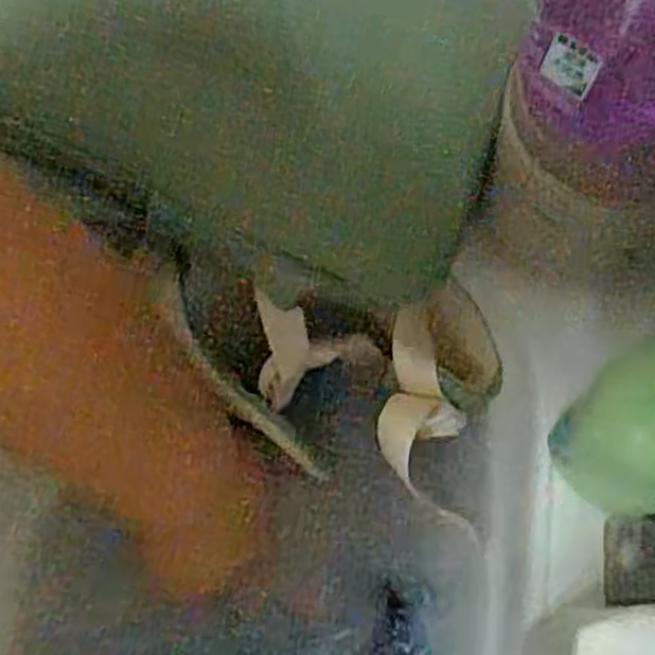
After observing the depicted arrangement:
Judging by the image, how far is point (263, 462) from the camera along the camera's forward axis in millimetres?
493

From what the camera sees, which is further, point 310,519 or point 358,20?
point 310,519

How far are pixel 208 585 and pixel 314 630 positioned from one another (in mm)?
65

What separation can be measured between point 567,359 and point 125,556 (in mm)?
278

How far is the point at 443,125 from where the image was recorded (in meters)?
0.419

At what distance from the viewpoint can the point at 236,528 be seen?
1.625 ft

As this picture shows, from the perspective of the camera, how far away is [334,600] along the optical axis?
1.625 feet

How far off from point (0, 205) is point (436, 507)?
29.7cm

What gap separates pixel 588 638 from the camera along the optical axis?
29.5cm

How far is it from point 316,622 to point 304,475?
0.261ft

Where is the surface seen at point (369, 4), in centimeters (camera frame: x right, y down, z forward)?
(2.2, -17.5, 40.5)

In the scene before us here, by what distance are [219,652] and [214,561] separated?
1.80 inches

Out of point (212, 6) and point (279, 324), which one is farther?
point (279, 324)

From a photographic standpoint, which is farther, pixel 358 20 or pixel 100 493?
pixel 100 493

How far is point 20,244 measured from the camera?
17.07 inches

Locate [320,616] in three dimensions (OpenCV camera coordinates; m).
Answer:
(-0.001, 0.158, 0.494)

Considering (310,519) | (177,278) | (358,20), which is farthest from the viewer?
(310,519)

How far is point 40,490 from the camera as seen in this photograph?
47.3 centimetres

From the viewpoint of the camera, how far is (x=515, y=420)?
50.8 centimetres

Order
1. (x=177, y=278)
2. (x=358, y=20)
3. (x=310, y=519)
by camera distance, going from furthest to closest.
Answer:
1. (x=310, y=519)
2. (x=177, y=278)
3. (x=358, y=20)

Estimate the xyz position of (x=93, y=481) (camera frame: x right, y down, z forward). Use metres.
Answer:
(-0.128, 0.081, 0.482)

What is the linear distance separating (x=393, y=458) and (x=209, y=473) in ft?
0.351

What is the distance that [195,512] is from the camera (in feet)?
1.617
